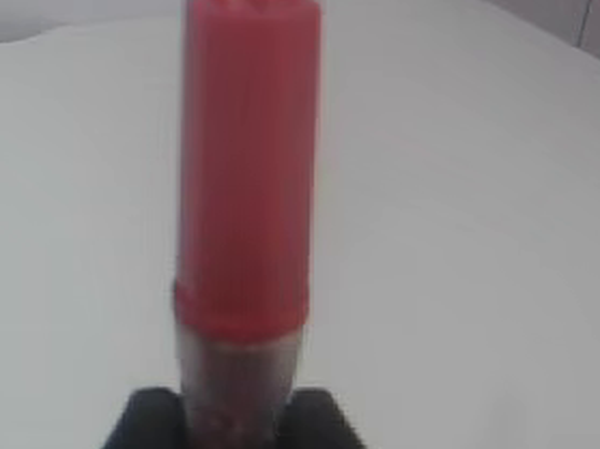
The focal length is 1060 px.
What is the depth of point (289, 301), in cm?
10.4
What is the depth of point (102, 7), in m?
0.858
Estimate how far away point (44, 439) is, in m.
0.451
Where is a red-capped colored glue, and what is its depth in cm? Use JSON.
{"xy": [250, 50], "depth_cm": 9.5}
